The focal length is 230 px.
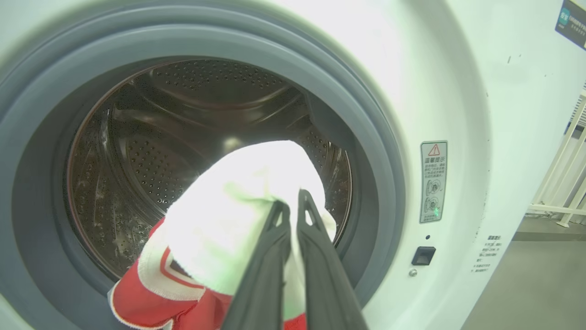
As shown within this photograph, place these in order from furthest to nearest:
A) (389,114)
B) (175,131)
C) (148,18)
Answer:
(175,131) → (389,114) → (148,18)

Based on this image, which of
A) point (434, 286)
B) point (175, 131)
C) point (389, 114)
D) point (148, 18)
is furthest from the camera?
point (175, 131)

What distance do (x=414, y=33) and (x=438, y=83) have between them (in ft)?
0.148

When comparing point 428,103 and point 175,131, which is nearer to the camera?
point 428,103

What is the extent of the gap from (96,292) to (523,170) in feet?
1.478

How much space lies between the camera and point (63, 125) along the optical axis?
0.495ft

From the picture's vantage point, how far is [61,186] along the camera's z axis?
18.6 cm

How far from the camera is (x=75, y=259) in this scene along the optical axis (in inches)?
8.42

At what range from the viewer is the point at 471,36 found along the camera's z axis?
0.513 feet

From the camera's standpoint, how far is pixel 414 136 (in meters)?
0.191

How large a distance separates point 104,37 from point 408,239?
0.293 m

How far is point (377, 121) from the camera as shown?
6.92 inches

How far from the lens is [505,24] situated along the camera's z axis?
0.526 feet

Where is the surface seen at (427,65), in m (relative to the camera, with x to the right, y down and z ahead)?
(0.103, -0.071, 0.169)

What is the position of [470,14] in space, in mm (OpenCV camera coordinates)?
(125, -102, 151)

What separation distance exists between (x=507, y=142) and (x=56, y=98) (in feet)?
1.126

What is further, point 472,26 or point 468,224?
point 468,224

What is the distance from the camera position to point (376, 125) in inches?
7.01

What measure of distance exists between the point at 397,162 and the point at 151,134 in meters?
0.450

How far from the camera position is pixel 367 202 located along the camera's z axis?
0.217 metres

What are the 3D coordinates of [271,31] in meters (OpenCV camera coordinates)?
(-0.013, -0.080, 0.140)

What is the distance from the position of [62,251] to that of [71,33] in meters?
0.199
